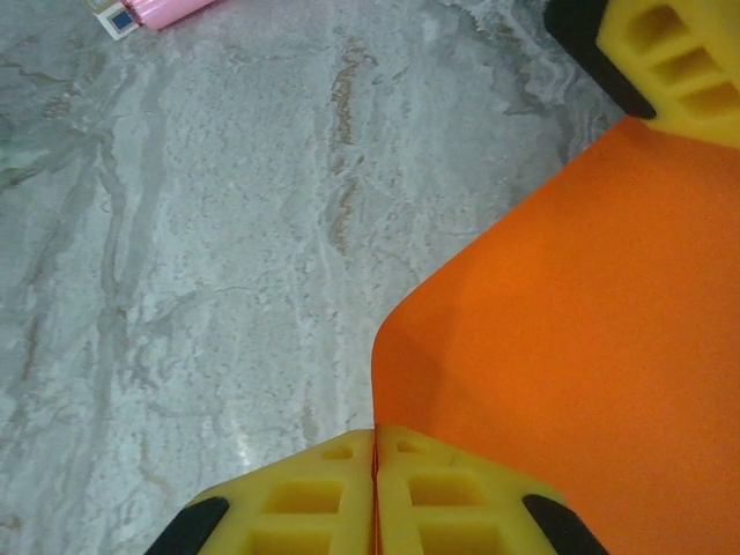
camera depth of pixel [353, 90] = 0.211 m.
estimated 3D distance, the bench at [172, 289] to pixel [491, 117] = 0.149 m.
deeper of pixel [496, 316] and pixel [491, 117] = Pixel [491, 117].
